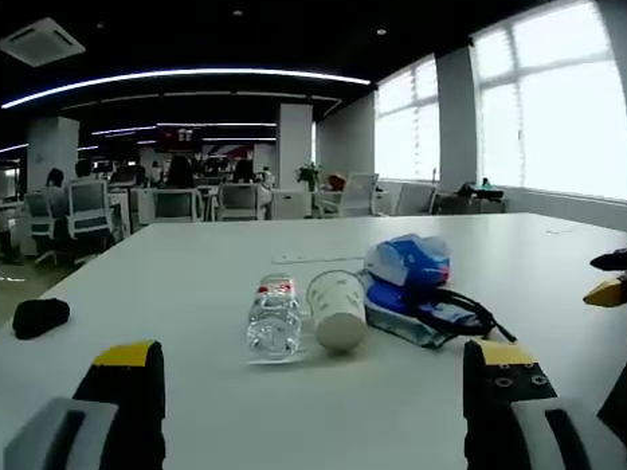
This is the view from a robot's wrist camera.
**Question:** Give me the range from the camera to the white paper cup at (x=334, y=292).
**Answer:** 0.31 metres

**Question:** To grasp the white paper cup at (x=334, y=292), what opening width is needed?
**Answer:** 0.06 metres

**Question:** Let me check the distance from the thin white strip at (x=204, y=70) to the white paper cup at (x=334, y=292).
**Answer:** 4.18 metres

